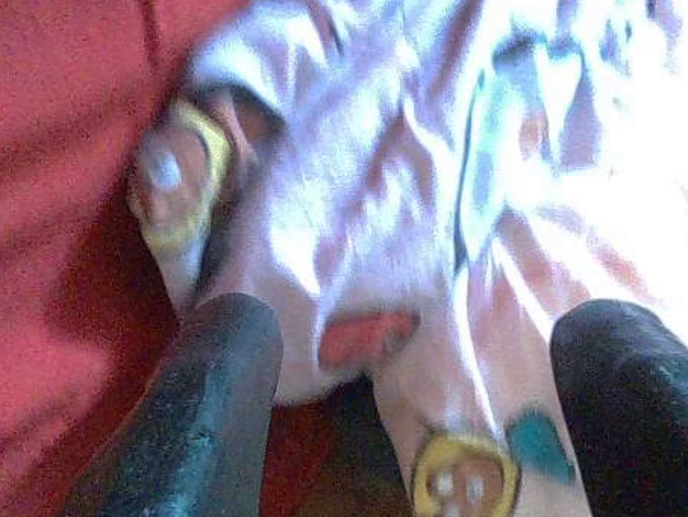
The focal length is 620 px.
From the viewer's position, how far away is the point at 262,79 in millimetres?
275

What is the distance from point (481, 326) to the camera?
32.3 cm

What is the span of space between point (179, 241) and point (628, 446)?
215 mm

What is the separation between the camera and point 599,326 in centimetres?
9.1

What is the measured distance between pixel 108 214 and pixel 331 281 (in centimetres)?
10.0

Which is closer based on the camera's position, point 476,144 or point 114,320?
point 114,320

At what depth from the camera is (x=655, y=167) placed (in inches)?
13.39

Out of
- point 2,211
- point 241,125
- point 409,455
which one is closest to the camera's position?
point 2,211

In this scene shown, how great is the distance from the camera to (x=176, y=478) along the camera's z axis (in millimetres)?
59

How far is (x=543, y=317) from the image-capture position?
0.315m

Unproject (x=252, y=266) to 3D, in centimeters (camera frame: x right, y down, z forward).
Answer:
(-4.2, 0.4, 27.8)

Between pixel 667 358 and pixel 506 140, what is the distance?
255mm

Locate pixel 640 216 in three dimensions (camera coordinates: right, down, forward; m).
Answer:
(0.162, -0.023, 0.327)

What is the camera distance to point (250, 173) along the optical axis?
0.286 metres

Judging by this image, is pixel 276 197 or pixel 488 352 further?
pixel 488 352

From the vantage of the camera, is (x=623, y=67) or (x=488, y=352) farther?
(x=623, y=67)

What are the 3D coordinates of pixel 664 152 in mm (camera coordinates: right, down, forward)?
(184, -61, 345)

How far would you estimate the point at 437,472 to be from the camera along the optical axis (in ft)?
1.061

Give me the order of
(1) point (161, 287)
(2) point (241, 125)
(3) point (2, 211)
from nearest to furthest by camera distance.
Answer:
1. (3) point (2, 211)
2. (2) point (241, 125)
3. (1) point (161, 287)

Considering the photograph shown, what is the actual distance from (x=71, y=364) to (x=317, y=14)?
7.68 inches

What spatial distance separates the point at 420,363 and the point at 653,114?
0.204 m

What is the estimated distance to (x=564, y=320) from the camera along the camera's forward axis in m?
0.102

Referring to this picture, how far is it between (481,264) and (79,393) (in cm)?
21.1
